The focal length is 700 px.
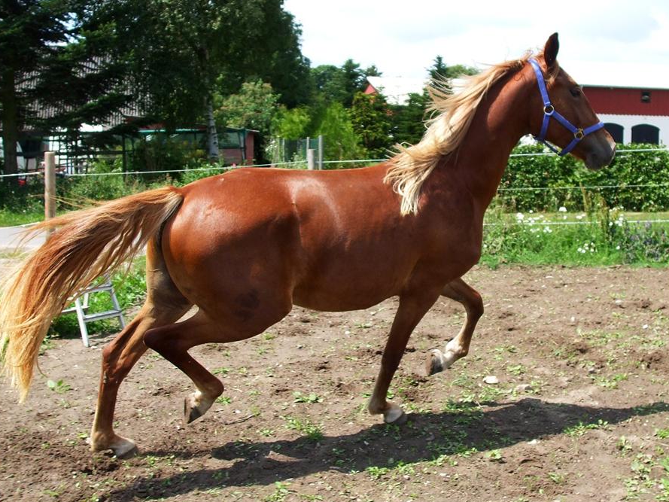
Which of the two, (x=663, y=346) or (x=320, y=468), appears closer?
(x=320, y=468)

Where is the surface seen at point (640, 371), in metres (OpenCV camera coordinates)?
(2.30, 0.91, 5.20)

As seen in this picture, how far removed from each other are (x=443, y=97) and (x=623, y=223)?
19.5ft

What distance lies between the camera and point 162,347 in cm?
398

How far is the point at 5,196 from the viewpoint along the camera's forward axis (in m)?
18.3

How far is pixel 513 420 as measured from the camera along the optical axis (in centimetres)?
451

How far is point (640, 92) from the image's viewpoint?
37.3 meters

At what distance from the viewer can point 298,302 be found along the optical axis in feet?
14.1

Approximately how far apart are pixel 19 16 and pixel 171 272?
56.0ft

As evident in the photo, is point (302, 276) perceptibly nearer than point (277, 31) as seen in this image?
Yes

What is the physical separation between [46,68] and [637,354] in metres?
17.8

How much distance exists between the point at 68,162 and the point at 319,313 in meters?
16.9

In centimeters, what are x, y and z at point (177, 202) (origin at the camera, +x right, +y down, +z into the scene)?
(-89, -27, 404)

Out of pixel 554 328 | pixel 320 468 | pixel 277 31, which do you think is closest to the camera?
pixel 320 468

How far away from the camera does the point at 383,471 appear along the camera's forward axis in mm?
3885

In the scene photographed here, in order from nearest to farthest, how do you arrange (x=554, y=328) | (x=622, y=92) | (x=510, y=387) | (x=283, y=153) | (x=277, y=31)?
(x=510, y=387)
(x=554, y=328)
(x=283, y=153)
(x=277, y=31)
(x=622, y=92)

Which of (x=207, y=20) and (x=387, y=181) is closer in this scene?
(x=387, y=181)

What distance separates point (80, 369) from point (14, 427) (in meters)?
1.22

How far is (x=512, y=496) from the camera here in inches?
139

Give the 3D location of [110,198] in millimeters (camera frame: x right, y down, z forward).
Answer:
(-5356, -1260, 17156)

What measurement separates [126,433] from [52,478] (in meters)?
0.63

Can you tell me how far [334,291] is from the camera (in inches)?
166

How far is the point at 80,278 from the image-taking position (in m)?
4.07
